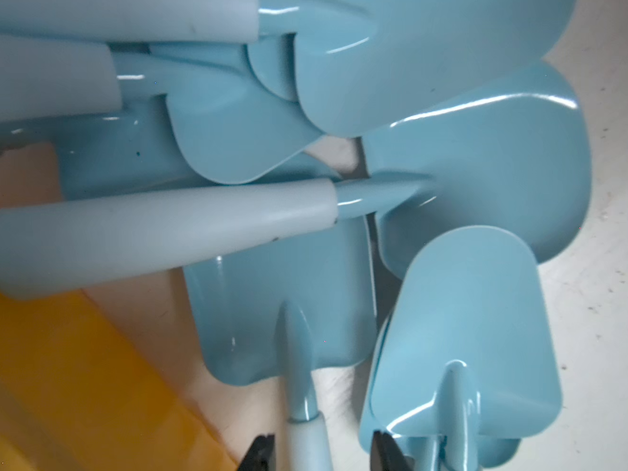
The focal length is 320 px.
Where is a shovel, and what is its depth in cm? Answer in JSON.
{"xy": [464, 384], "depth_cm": 13.7}
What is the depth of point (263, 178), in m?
0.117
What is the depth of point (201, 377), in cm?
14.5
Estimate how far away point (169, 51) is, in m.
0.103
